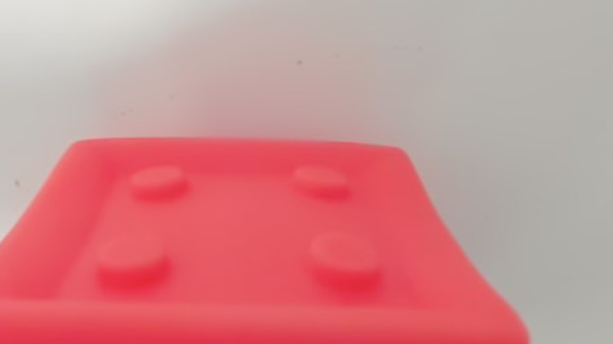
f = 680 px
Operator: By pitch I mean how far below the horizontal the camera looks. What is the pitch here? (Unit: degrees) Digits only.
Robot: 69
